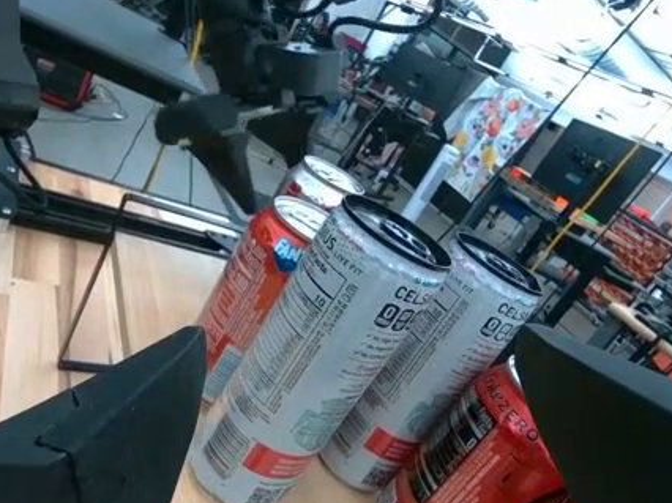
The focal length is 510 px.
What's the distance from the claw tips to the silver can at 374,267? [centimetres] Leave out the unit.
9.0

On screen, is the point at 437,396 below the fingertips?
yes

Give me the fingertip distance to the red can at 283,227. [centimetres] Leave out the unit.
15.6

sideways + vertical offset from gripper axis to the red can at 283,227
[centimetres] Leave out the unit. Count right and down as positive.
(-2.9, 2.3)

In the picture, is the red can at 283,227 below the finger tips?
no

